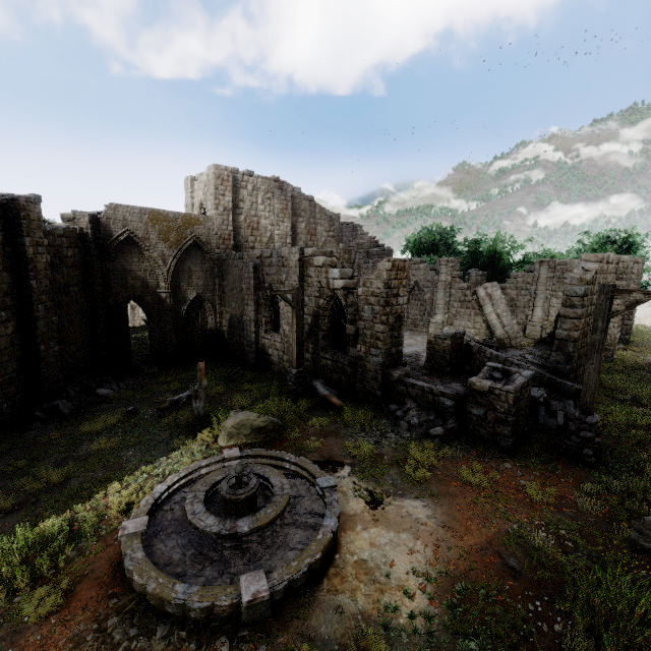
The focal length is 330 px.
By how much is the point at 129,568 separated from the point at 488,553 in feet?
20.6

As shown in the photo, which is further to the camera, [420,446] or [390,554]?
[420,446]

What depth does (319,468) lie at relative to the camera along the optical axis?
314 inches

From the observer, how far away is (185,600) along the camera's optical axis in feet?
15.8

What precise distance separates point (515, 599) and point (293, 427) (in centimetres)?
724

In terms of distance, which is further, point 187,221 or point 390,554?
point 187,221

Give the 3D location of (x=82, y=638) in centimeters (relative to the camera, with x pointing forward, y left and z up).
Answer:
(474, 353, -456)

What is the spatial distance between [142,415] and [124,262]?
420 inches

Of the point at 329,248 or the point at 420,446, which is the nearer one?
the point at 420,446

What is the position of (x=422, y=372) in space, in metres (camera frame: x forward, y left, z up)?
(16.30, -4.86, -2.37)

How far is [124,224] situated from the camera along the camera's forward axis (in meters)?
18.8

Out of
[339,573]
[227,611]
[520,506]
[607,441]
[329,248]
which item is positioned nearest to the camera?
[227,611]

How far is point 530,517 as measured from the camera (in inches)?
273

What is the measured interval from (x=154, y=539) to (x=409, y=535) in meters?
4.85

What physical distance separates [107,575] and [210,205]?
22.0 m

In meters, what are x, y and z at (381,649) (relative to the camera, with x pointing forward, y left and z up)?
(4.43, -0.77, -4.41)

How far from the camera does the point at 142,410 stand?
13344mm

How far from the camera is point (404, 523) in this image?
676 centimetres

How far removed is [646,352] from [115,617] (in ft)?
91.2

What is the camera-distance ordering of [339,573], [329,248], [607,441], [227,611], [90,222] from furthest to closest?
[329,248] → [90,222] → [607,441] → [339,573] → [227,611]

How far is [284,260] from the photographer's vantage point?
17344 millimetres

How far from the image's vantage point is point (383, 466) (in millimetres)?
8586

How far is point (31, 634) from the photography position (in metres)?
4.82
